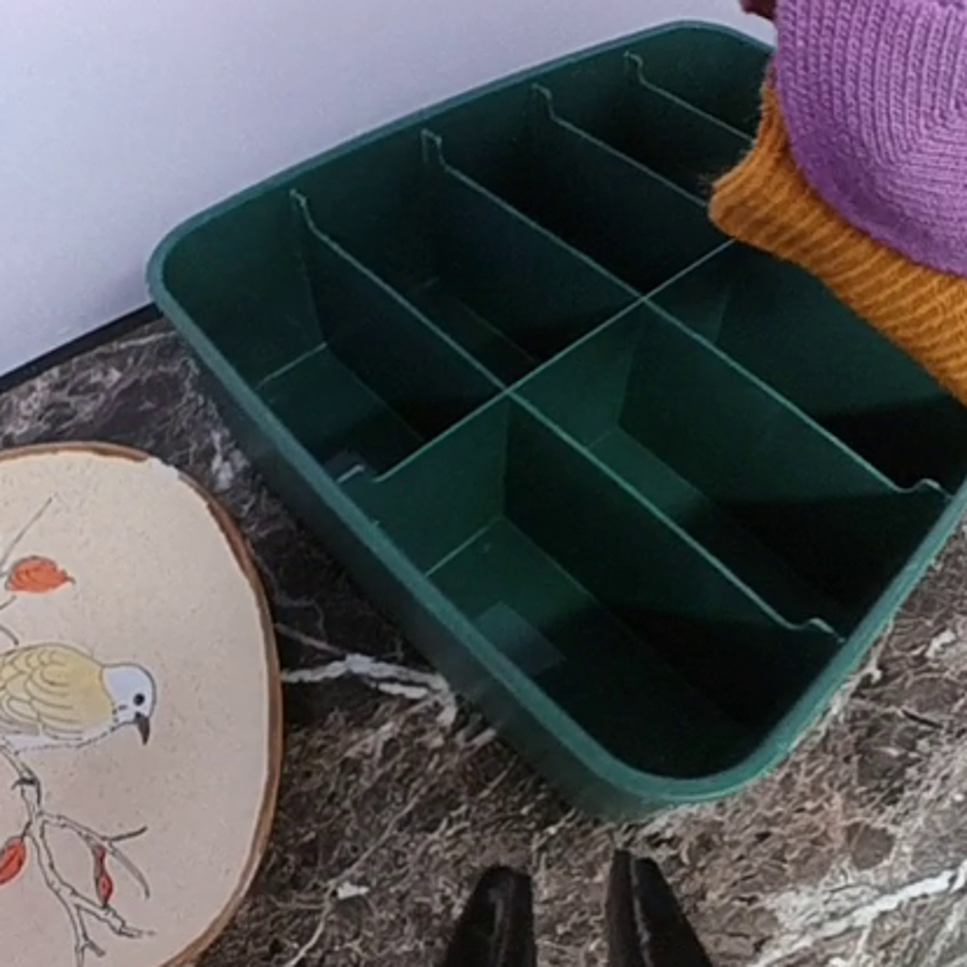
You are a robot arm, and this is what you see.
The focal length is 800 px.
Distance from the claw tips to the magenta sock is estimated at 11 cm.
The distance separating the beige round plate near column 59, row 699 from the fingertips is 20 cm.
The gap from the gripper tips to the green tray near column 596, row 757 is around 6 cm.
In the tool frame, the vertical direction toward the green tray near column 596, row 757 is down.
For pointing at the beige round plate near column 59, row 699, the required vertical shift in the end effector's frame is down.
